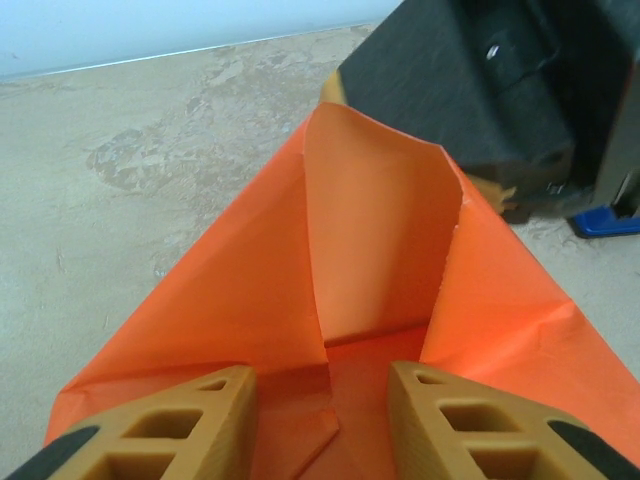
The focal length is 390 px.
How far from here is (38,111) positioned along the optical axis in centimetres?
35.2

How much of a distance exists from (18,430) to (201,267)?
21.4 centimetres

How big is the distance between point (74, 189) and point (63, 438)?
0.964 feet

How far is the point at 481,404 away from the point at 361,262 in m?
0.041

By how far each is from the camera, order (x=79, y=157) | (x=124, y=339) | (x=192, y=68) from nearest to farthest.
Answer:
(x=124, y=339), (x=79, y=157), (x=192, y=68)

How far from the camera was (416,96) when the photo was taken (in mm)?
85

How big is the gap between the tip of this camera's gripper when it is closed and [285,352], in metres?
0.011

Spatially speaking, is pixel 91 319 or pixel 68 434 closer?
pixel 68 434

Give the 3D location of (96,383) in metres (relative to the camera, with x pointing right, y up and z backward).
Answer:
(-0.048, -0.032, -0.085)

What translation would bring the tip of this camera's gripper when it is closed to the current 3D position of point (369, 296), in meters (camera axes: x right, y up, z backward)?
(0.013, 0.019, -0.008)

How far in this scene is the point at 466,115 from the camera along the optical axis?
78 mm

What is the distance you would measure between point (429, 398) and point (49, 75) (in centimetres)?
46.2

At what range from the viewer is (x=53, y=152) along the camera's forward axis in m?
0.326

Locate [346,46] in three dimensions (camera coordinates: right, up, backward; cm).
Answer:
(3.4, 21.0, -42.6)

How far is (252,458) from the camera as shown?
0.087 m

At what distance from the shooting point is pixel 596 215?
29.4 cm

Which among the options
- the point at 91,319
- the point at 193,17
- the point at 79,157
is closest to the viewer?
the point at 91,319

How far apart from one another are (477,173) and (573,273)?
249 millimetres

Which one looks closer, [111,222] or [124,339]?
[124,339]

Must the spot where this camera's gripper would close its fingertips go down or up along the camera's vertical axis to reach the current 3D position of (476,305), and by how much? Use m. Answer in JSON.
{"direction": "up", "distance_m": 0.019}

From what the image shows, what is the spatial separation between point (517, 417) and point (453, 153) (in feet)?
0.165

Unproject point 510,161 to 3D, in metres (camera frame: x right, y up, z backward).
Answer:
(0.039, 0.015, -0.077)

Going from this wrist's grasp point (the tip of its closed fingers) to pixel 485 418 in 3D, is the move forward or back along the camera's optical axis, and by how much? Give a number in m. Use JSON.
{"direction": "back", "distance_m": 0.022}

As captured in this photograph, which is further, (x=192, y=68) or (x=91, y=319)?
(x=192, y=68)

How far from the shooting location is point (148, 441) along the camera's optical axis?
0.061 m

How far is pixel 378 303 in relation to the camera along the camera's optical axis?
0.103 m

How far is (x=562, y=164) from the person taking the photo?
0.278ft
